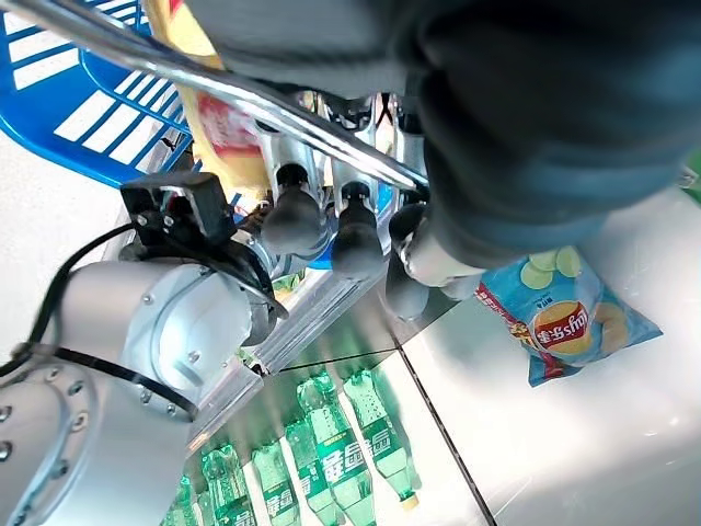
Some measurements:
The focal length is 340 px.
How far does the camera sit from the point at (286,354) (m)? Digits only. 0.415
For the log: distance between the point at (286,354) and the point at (215,331) (m)? Digits only. 0.246
Give the depth of the point at (479,99) relative to the camera. Report lengths in m. Digits only. 0.054
Which has the lower depth value, the point at (438,184) or the point at (215,331)? point at (438,184)
Report the depth value at the point at (461,501). Report lengths in m. Digits only. 0.530
How far do you reckon the point at (428,221) is from the point at (227,70) (m)? Digits only. 0.061
Find the depth of the point at (428,221). Report lengths in m. Digits only. 0.091
The point at (227,70) is how far from the camera (m)? Digits only. 0.083
